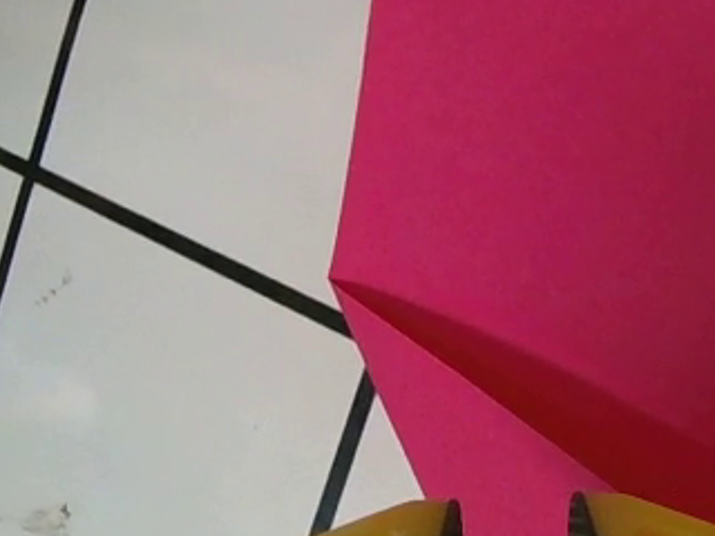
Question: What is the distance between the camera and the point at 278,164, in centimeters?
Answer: 17.7

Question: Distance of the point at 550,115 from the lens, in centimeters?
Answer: 12.8

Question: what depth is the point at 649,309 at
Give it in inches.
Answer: 4.7

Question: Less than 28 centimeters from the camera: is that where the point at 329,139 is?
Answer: yes

